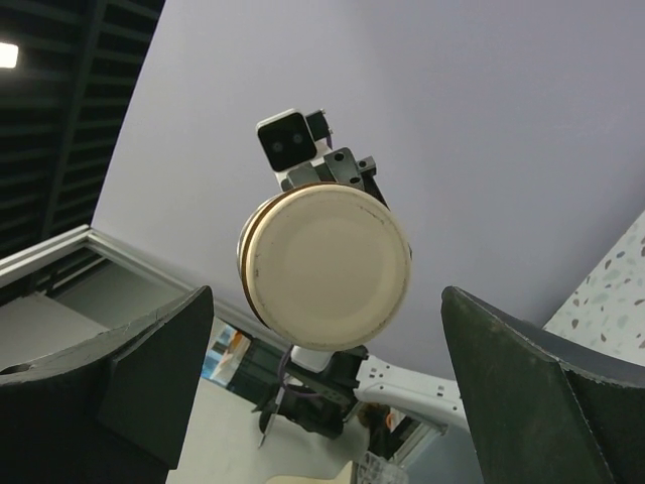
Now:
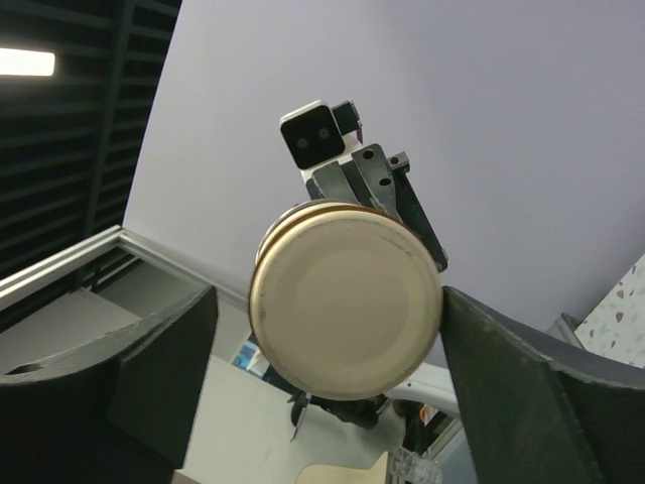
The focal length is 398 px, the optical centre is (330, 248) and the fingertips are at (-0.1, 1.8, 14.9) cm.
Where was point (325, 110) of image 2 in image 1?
[299, 117]
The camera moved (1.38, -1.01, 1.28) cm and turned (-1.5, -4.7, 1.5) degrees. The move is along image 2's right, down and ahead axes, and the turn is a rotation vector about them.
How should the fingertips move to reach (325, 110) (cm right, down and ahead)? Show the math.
In image 1: (299, 117)
Lens distortion: small
With the camera's turn undone = (299, 117) rotated by (1.5, 4.7, -1.5) degrees = (328, 106)
Shift in y = 106 - 110 = -4 px, too small to triangulate
Depth ~ 29.5 cm
Right of the camera = (x - centre x) * depth / focal length = (325 - 330) * 29.5 / 398 = -0.4 cm
Down from the camera = (y - centre y) * depth / focal length = (110 - 248) * 29.5 / 398 = -10.2 cm
Offset = (right, down, depth) - fingertips = (-0.4, -10.2, 29.5) - (-0.1, 1.8, 14.9) = (-0.3, -12.0, 14.6) cm
Between the fingers? no
